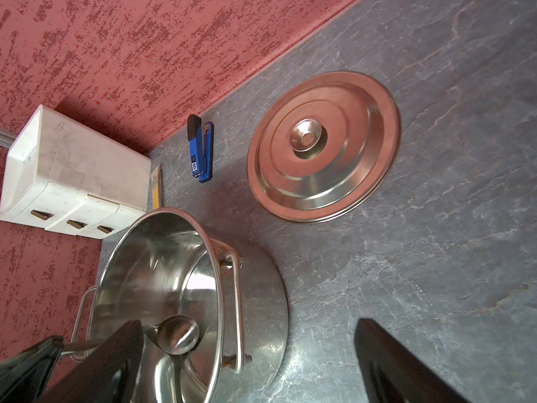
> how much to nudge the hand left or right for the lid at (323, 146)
Close to 12.3 cm right.
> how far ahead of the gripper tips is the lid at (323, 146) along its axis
30.9 cm more.
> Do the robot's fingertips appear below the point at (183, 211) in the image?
Yes.
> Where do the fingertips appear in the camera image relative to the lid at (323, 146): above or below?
In the camera image, the fingertips are below the lid at (323, 146).
